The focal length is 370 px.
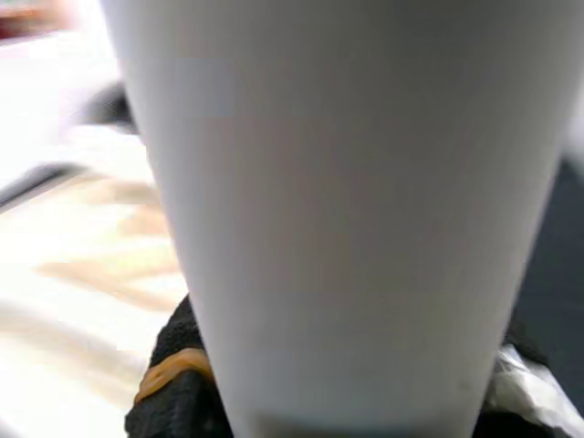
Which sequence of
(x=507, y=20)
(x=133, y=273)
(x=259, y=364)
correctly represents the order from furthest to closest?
(x=133, y=273) → (x=259, y=364) → (x=507, y=20)

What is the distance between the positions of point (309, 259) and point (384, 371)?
0.02 m

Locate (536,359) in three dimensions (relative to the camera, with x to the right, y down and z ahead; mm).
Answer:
(42, 25, 62)

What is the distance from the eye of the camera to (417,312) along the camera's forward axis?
50 millimetres

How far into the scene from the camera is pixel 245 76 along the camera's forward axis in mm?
38

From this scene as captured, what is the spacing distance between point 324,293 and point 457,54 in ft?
0.10

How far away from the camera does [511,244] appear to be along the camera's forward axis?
0.05 meters

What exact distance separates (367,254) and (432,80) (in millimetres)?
21

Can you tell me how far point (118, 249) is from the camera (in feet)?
0.94

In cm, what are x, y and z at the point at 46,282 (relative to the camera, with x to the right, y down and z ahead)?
(-17.3, 4.7, 25.4)

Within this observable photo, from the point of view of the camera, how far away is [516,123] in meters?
0.04

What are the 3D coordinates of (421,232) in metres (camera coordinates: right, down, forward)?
(0.015, 0.002, 0.044)

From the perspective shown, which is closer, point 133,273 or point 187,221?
point 187,221

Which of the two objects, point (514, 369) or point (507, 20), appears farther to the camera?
point (514, 369)

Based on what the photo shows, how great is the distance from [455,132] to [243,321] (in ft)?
0.13

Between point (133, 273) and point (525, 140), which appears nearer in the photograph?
point (525, 140)

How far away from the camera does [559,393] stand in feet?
0.20

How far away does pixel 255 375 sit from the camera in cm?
6.0

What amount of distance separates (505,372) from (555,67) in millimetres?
48

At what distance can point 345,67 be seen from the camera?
3.6 centimetres

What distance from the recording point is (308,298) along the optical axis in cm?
5.0

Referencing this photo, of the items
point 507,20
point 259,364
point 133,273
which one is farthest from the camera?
point 133,273
